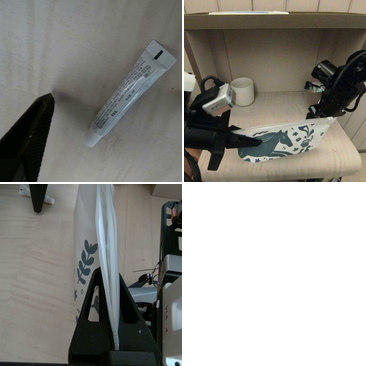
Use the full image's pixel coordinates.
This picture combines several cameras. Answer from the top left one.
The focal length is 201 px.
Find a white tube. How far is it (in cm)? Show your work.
Position in the image: (128, 92)
Opposite edges: (88, 134), (165, 49)
Apparent size = sqrt((165 - 88)^2 + (134 - 49)^2) = 115 px
Physical size: about 7.1 cm
Distance from the camera = focal length * physical size / apparent size = 201 * 7.1 / 115 = 12.4 cm
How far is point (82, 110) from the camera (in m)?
0.134
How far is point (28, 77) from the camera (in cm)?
12.7
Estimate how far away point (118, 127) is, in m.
0.139
